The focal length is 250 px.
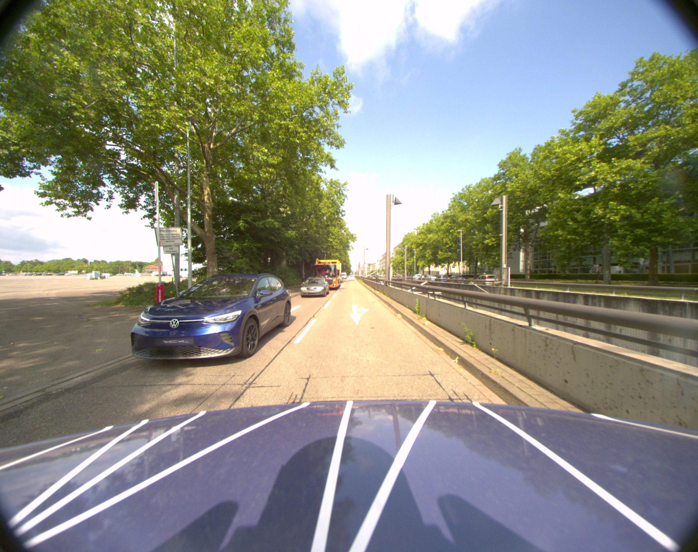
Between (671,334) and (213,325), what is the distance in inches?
507

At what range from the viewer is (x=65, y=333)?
6504 millimetres

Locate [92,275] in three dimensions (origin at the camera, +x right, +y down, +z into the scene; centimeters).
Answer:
(-5316, -77, 5045)

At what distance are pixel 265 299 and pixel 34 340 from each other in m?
5.72

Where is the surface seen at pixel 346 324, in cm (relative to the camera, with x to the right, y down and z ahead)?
(-14, 154, 824)

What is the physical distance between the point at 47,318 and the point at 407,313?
12208 millimetres

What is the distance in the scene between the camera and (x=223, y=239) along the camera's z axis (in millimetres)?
19005

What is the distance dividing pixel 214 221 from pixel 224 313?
14.6 m

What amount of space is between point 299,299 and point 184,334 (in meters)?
13.3

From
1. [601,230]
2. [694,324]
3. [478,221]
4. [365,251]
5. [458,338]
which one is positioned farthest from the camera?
[365,251]

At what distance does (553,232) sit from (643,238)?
8.72m

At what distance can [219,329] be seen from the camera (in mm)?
3973

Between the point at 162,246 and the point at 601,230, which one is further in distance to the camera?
the point at 601,230

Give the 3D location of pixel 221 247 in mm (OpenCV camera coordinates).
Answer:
(-8376, -2022, 15891)

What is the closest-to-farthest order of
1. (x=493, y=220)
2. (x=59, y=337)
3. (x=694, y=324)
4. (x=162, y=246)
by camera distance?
(x=59, y=337)
(x=694, y=324)
(x=162, y=246)
(x=493, y=220)

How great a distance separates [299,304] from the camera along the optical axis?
1432cm

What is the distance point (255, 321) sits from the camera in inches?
192

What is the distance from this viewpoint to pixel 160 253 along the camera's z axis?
1043 centimetres

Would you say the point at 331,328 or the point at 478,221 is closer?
the point at 331,328

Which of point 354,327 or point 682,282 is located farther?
point 682,282

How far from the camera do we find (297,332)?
7241 mm

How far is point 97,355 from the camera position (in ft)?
16.7

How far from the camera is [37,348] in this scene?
5330 mm
